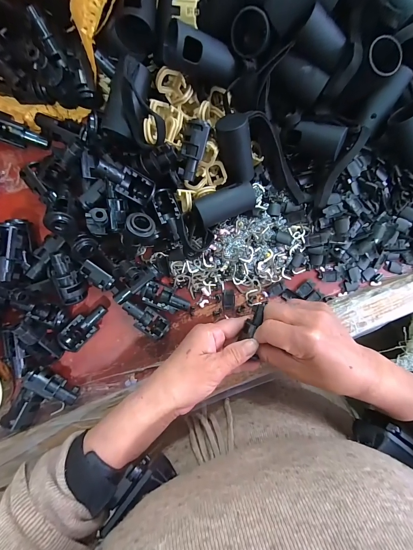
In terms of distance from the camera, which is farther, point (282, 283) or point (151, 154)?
point (282, 283)

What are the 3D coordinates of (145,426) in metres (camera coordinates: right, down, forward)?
(-0.050, 0.124, 0.205)

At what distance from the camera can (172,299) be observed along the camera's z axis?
0.269 m

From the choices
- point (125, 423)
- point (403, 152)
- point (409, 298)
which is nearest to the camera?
point (125, 423)

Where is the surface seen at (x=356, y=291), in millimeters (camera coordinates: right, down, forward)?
(184, 21, 308)

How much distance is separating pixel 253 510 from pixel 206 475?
42 millimetres

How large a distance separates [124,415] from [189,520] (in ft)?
0.284

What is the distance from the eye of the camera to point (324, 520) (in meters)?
0.143

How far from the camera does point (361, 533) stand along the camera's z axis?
0.138m

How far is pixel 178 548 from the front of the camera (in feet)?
0.461

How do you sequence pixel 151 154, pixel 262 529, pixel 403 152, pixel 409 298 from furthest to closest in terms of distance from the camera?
pixel 409 298, pixel 403 152, pixel 151 154, pixel 262 529

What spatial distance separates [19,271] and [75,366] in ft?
0.377

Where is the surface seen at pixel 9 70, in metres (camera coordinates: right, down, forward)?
(-0.180, -0.186, 0.229)

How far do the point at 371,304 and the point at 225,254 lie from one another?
0.184m

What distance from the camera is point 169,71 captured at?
222 mm

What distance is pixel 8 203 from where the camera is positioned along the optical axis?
0.264 meters

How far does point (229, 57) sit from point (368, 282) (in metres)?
0.285

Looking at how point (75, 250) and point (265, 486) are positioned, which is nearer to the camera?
point (265, 486)

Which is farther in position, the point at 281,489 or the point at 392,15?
the point at 392,15

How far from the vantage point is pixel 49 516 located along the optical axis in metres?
0.183

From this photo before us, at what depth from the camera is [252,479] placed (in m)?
0.168

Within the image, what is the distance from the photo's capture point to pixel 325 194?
273 millimetres
